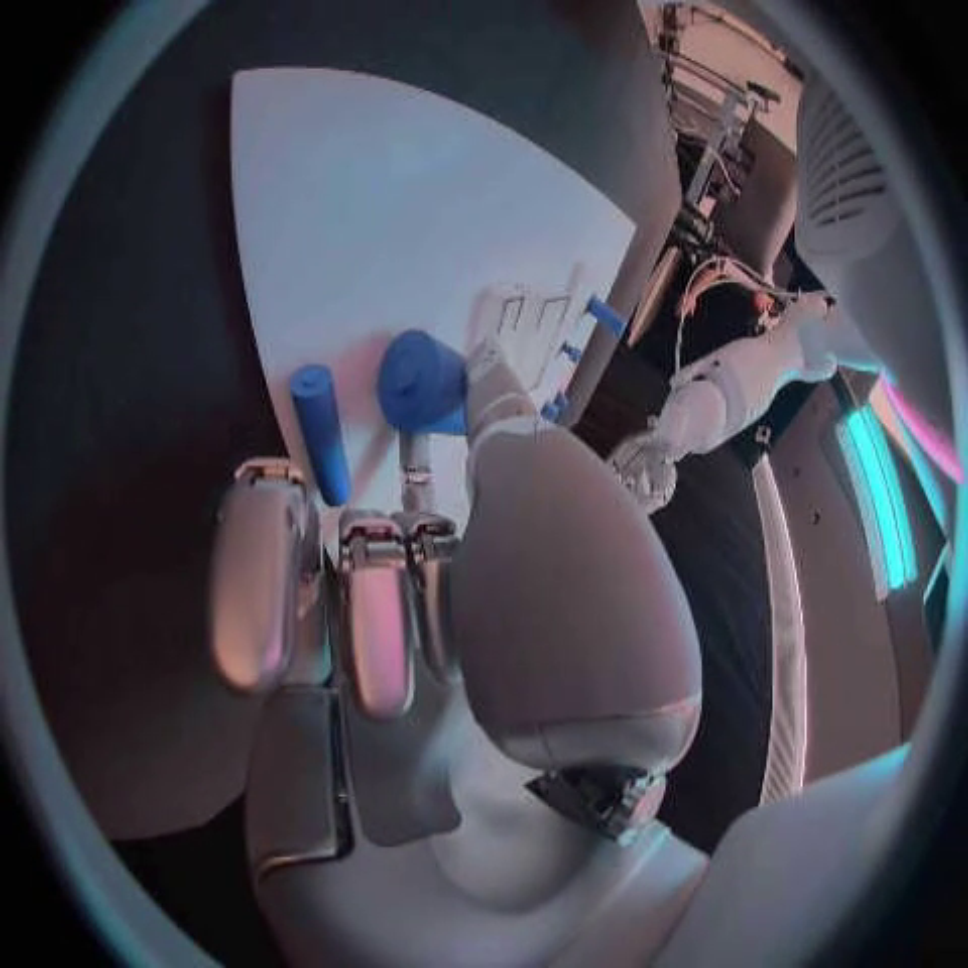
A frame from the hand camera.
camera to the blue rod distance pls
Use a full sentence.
The scene depth at the blue rod is 8.0 centimetres.
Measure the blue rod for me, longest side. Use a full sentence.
The real-world length of the blue rod comes to approximately 4.7 centimetres.
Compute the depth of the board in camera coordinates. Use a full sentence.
Relative to the camera, the board sits at a depth of 6.7 centimetres.
